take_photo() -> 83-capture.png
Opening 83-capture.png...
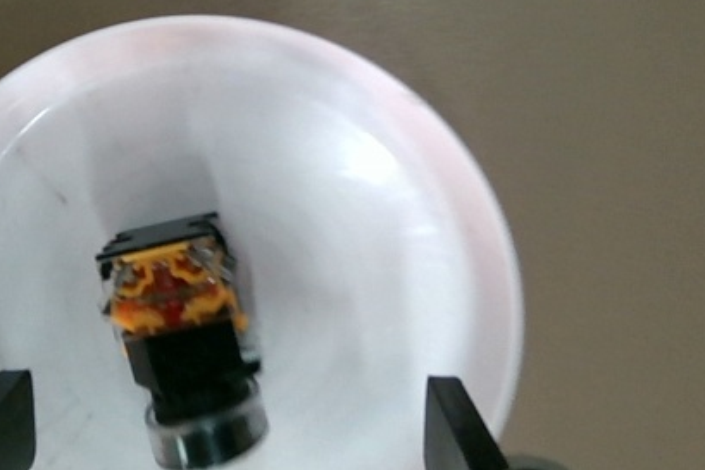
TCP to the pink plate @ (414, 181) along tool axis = 0.041 m
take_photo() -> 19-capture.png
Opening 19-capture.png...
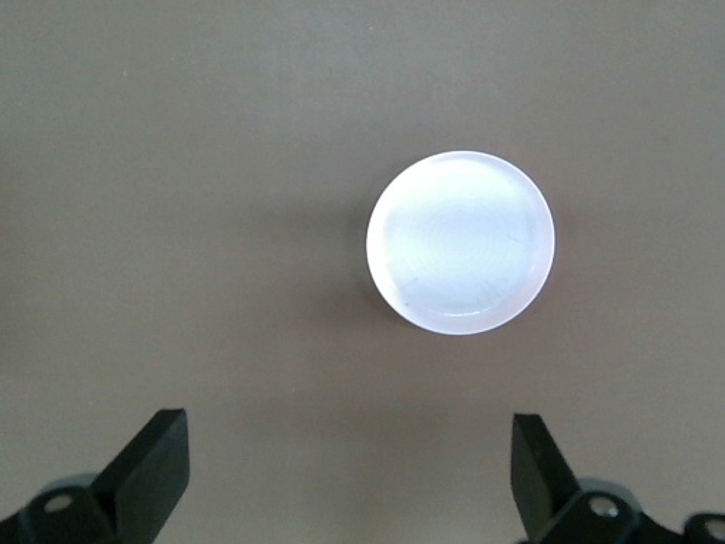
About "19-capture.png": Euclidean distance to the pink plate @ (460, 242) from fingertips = 0.406 m
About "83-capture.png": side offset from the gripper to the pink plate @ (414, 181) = 0.051 m right
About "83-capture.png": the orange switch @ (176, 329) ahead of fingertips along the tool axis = 0.019 m
